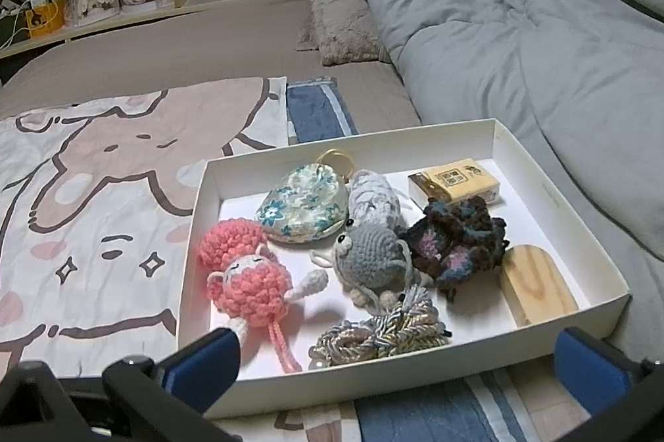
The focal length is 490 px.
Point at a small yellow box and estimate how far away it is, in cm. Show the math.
Location: (461, 179)
Edge pixels: (407, 184), (497, 181)
Size in pixels = sqrt((497 - 407)^2 + (184 - 181)^2) = 90 px
Physical size ≈ 8.7 cm
Distance from the camera = focal length * physical size / size in pixels = 490 * 8.7 / 90 = 47.4 cm
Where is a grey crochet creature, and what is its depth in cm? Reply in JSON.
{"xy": [372, 251], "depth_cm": 36.2}
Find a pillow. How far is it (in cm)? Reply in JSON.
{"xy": [336, 18], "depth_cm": 88.6}
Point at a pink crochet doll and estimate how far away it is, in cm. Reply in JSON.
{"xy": [254, 278], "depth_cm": 33.5}
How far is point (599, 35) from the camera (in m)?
0.552
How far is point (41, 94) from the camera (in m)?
0.776
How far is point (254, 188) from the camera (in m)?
0.499
